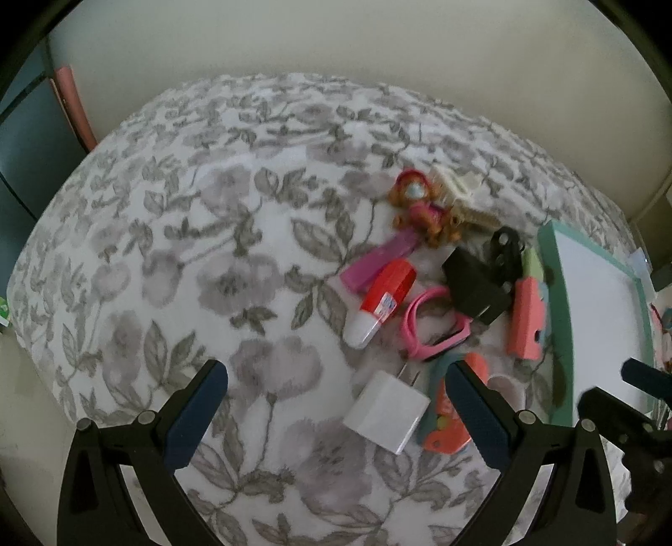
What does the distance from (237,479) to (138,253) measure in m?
0.23

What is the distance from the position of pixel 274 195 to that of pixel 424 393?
0.22m

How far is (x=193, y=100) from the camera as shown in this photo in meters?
0.37

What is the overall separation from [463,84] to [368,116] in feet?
0.85

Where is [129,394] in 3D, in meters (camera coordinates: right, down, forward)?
(-0.175, 0.090, 0.154)

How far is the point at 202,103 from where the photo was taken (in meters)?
0.36

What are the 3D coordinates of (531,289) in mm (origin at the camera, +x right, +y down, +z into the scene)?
(165, 0, 171)

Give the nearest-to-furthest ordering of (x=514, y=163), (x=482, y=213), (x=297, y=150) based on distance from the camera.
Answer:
(x=482, y=213), (x=297, y=150), (x=514, y=163)

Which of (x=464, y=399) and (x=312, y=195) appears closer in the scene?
(x=464, y=399)

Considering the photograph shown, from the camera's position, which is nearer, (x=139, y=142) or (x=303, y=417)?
(x=303, y=417)

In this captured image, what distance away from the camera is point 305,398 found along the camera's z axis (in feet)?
0.55

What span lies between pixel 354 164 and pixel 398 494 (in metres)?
0.31

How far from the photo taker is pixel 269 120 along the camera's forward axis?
31.3 cm

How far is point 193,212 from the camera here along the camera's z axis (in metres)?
0.23

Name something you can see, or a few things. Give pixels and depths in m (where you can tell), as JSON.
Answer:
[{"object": "coral case", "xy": [525, 324], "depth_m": 0.168}, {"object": "dark cabinet", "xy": [25, 139]}, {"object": "white charger cube", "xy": [389, 412], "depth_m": 0.142}, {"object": "red-and-white tube", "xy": [382, 307], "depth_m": 0.178}, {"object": "pink wristband", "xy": [433, 330], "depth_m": 0.191}, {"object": "black adapter", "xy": [477, 288], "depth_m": 0.156}]

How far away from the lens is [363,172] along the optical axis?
0.859ft

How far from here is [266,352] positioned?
18.0 cm

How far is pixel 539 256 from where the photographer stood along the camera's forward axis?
230 millimetres
